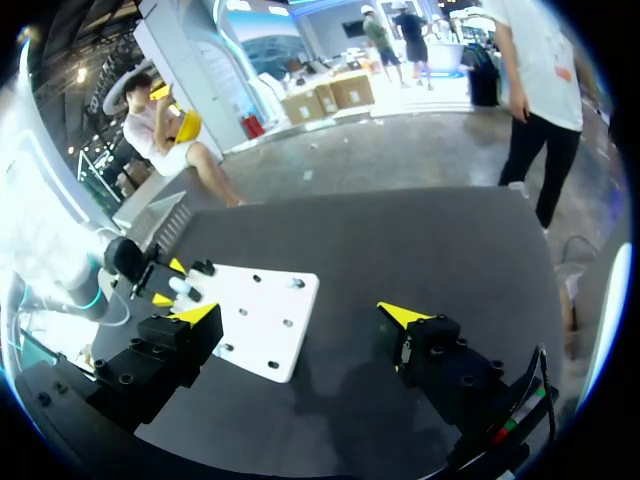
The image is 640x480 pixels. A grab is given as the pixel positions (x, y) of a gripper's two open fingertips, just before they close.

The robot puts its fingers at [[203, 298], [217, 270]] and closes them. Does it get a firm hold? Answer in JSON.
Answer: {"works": false, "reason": "finger_hits_object"}

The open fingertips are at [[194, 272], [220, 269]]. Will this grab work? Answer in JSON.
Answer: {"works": true}

